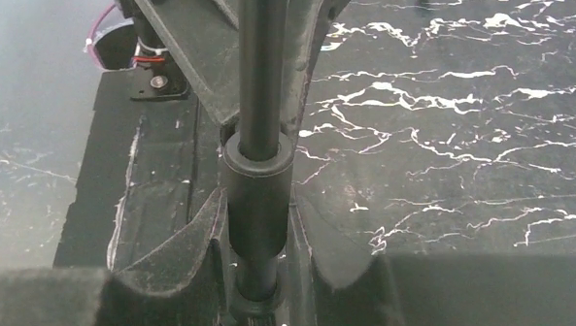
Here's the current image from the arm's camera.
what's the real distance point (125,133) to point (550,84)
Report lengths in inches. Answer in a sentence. The straight-line distance between point (125,133) and point (550,84) is 18.6 inches.
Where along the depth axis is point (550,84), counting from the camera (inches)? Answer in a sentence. In camera coordinates, point (550,84) has a depth of 18.5 inches.
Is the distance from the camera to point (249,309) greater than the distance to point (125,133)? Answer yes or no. No.
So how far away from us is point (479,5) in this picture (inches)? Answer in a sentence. Point (479,5) is at a depth of 21.8 inches.
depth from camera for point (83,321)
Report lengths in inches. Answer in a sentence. Seen from the camera, point (83,321) lies at a depth of 1.4 inches.
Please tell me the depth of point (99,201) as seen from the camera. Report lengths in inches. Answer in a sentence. By my estimate, point (99,201) is 16.1 inches from the camera.
